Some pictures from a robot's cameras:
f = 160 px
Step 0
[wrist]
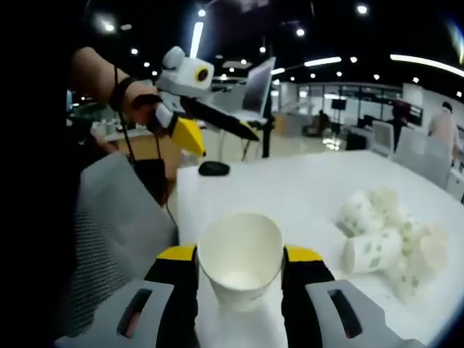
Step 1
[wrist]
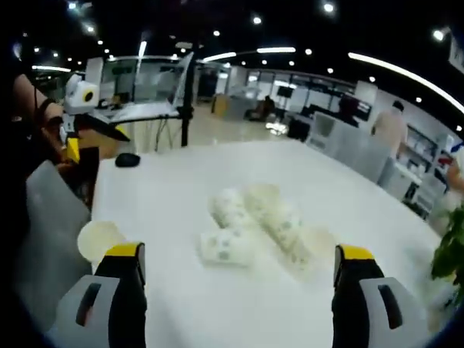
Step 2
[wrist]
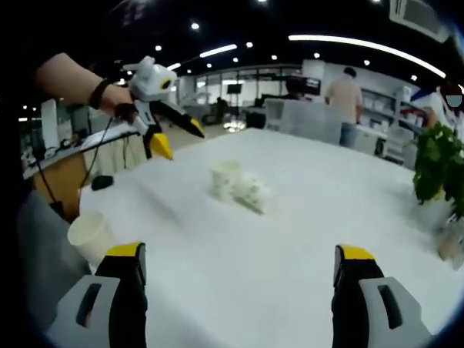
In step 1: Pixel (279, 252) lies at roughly 29cm from the camera.
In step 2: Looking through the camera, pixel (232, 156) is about 68cm away.
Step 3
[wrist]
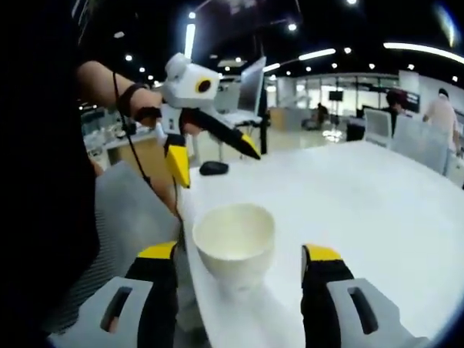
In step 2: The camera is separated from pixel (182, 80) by 545cm.
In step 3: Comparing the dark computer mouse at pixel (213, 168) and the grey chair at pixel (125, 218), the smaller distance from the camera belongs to the grey chair.
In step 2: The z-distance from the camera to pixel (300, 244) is 26cm.
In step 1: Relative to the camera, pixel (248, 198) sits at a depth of 33cm.
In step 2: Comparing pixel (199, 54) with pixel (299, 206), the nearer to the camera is pixel (299, 206).
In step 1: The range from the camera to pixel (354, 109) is 201cm.
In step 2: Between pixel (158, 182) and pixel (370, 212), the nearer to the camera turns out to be pixel (370, 212).
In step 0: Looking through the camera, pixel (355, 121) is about 375cm away.
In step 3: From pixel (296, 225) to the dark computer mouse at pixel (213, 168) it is 32cm.
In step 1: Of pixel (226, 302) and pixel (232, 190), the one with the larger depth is pixel (232, 190).
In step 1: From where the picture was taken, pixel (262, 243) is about 31cm away.
